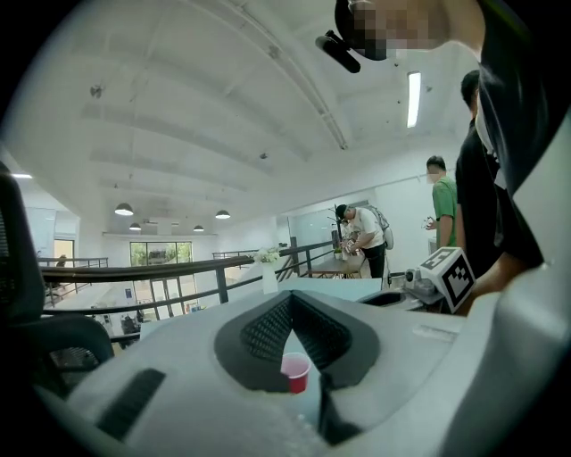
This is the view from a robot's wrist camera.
What's the camera's distance to the point at (183, 241)? Use a full sentence.
Answer: From the look of it, the point at (183, 241) is 5.54 meters from the camera.
Give me the depth of the point at (197, 245). Use a full sentence.
Answer: The distance between the lens and the point at (197, 245) is 6.09 meters.
Give me the direct distance from the point at (197, 245) to the point at (302, 148). Use a full sentence.
Answer: The distance of the point at (197, 245) from the point at (302, 148) is about 6.52 meters.
Camera-to-point at (336, 168) range? Use a full sentence.
Answer: The range from the camera to the point at (336, 168) is 3.64 meters.
